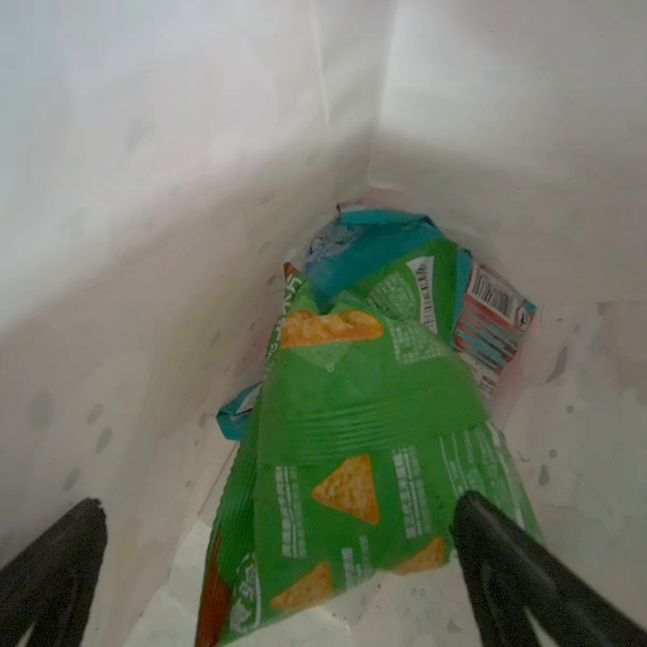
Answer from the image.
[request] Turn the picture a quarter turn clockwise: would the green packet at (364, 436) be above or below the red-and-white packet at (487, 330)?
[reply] above
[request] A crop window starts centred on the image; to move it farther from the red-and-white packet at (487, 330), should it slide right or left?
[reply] left
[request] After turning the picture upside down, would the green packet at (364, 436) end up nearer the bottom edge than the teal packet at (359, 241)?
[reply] no
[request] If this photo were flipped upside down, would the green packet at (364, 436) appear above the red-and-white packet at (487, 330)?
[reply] yes
